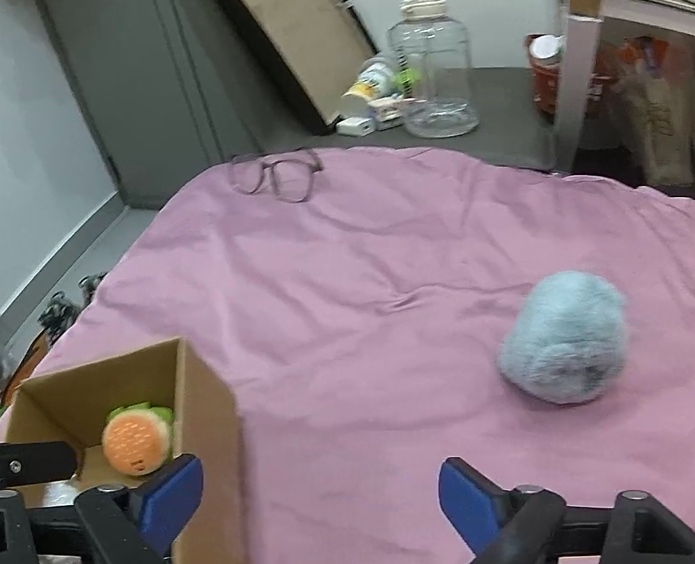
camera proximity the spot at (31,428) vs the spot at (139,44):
the spot at (31,428)
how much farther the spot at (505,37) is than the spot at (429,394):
53.0 cm
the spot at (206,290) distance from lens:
48.2 cm
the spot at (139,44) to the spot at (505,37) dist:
95.1 cm
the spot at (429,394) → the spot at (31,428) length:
30.5 cm
